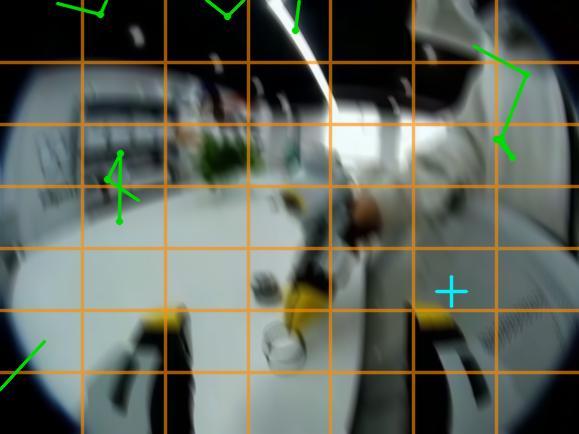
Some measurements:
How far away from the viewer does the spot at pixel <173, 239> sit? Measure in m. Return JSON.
{"value_m": 0.44}
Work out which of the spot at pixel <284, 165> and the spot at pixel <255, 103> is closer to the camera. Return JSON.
{"value": "spot at pixel <284, 165>"}
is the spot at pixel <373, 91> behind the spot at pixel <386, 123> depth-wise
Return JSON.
{"value": false}
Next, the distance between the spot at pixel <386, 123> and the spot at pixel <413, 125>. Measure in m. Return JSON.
{"value_m": 0.85}
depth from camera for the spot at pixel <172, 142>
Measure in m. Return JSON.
{"value_m": 1.95}
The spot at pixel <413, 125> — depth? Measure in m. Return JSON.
{"value_m": 4.23}
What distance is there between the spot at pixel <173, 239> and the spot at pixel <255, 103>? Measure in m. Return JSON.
{"value_m": 4.75}
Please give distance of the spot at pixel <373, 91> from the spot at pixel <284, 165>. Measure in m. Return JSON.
{"value_m": 3.48}
